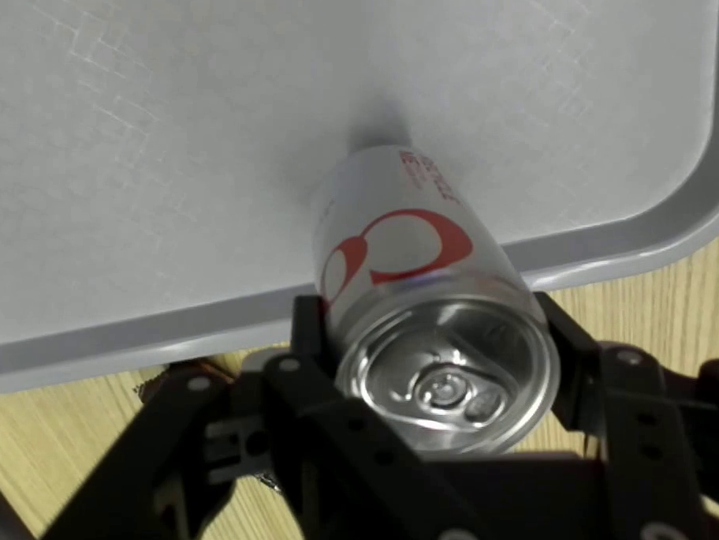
pixel 250,425 vs the silver can seen at 397,247 nearer camera = Pixel 250,425.
3D distance between pixel 474,26 and the silver can seen at 397,247 = 118 millimeters.
which farther pixel 554,359 vs pixel 145,108 = Pixel 145,108.
pixel 474,26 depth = 224 millimeters.
Euclidean pixel 72,230–pixel 145,108 = 70 millimeters.
camera range to pixel 72,230 = 256 millimeters.
